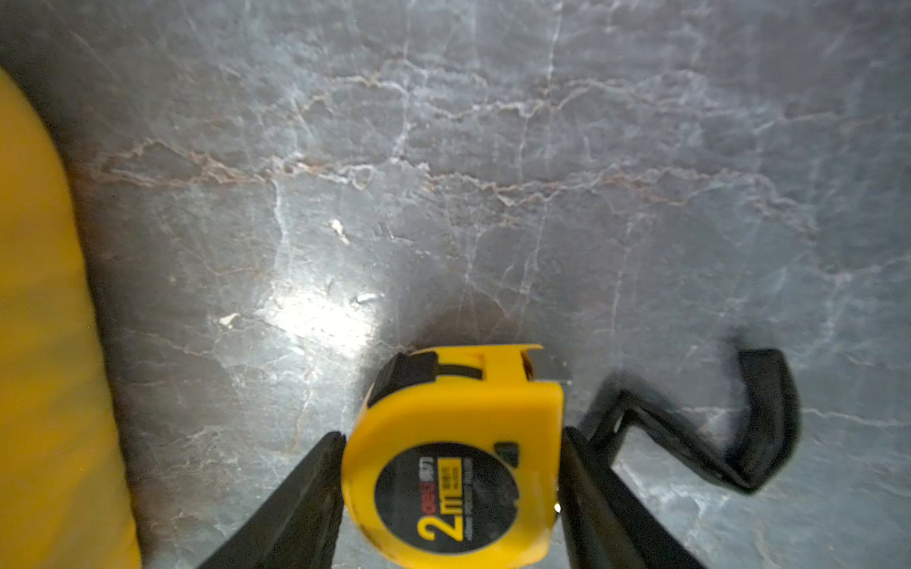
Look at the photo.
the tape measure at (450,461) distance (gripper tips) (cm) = 2
